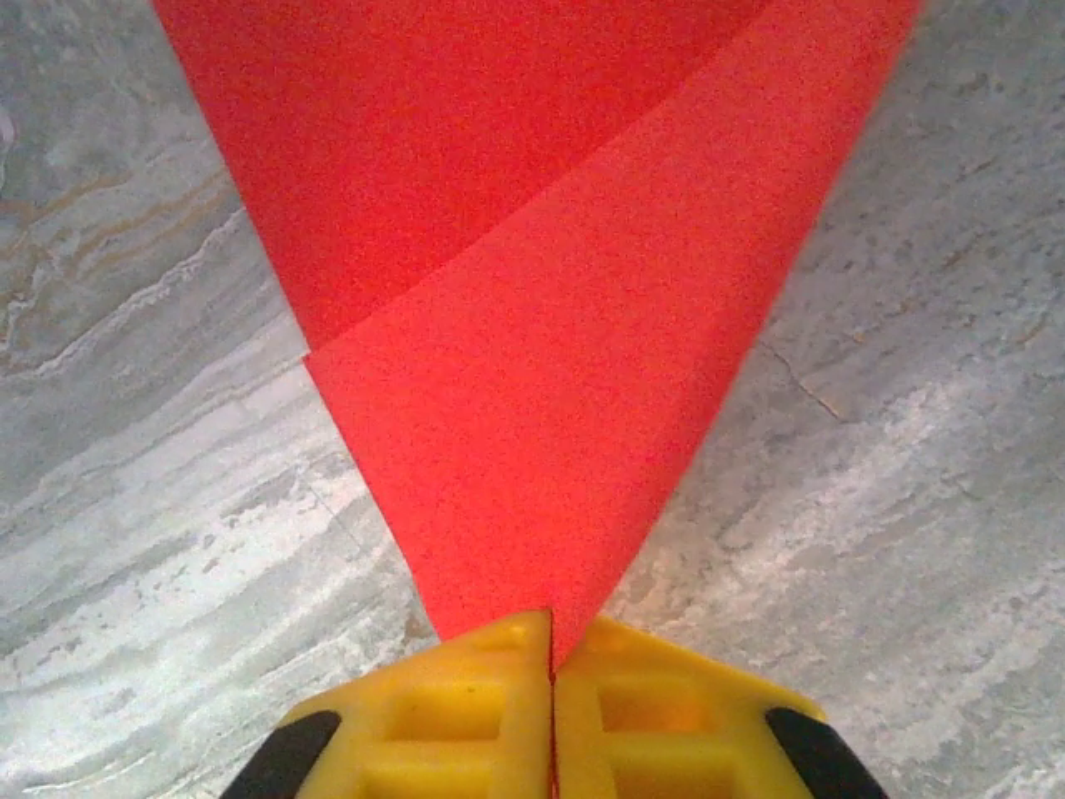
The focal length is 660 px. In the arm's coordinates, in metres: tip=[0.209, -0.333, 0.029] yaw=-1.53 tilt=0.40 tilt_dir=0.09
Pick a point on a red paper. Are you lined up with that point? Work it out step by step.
Red paper: pixel (534, 215)
Where the gripper would land: (551, 611)
Gap right in the image: about -0.002 m
Gap up in the image: about 0.062 m
Image right, in the arm's axes = (cos(yaw), sin(yaw)) = (cos(-1.53), sin(-1.53)) = (0.041, -0.999)
Image up, in the arm's axes = (-sin(yaw), cos(yaw)) = (0.999, 0.041)
Move = gap right * image right + gap up * image up = -0.002 * (0.041, -0.999) + 0.062 * (0.999, 0.041) = (0.062, 0.005) m
New position = tip + move = (0.209, -0.333) + (0.062, 0.005) = (0.271, -0.328) m
Distance to move = sqrt(0.062^2 + 0.005^2) = 0.062 m
Lined up (within 0.02 m)? 0.062 >= 0.02, so no
